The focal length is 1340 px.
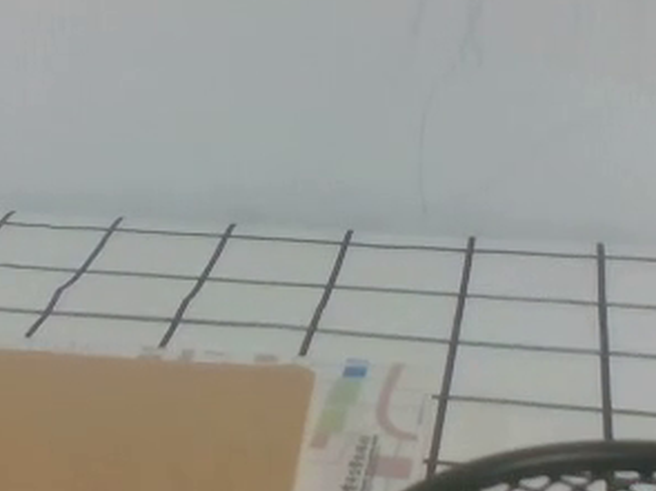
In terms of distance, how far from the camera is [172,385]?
363mm

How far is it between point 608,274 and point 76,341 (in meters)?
0.20

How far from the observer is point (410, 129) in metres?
0.54

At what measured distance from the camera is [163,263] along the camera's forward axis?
52.1 cm

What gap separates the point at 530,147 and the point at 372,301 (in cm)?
9.4

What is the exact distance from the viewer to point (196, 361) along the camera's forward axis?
377 millimetres

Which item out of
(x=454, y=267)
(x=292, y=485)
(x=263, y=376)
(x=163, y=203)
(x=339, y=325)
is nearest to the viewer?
(x=292, y=485)

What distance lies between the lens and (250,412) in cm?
35.1

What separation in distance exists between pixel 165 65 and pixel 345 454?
0.24 m

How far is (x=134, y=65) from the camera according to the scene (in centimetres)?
54.3

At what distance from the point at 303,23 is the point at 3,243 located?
0.487 feet

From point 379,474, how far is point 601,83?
0.23 m

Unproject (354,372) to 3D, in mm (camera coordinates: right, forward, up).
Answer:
(8, 390, -37)

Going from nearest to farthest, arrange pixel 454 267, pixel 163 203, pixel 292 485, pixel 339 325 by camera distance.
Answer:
pixel 292 485 → pixel 339 325 → pixel 454 267 → pixel 163 203

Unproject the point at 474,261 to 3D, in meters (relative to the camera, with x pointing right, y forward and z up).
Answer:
(0.055, 0.517, -0.006)

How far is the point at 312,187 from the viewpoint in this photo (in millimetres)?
550

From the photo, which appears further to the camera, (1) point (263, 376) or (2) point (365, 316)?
(2) point (365, 316)

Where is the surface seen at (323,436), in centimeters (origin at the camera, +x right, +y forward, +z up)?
(-0.1, 35.4, -5.1)

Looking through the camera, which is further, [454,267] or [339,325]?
[454,267]

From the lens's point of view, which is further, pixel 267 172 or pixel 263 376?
pixel 267 172

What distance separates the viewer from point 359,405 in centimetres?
37.2

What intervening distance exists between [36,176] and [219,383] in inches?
9.23

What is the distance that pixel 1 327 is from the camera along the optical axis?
465mm
